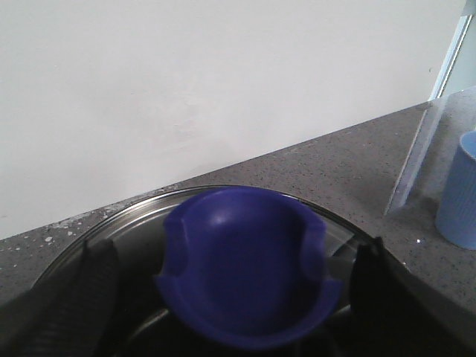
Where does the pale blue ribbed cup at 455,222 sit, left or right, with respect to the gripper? right
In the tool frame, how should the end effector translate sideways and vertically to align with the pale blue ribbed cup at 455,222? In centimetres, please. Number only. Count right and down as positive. [23.1, 12.2]
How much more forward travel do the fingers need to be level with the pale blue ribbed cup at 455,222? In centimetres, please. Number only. 24.1
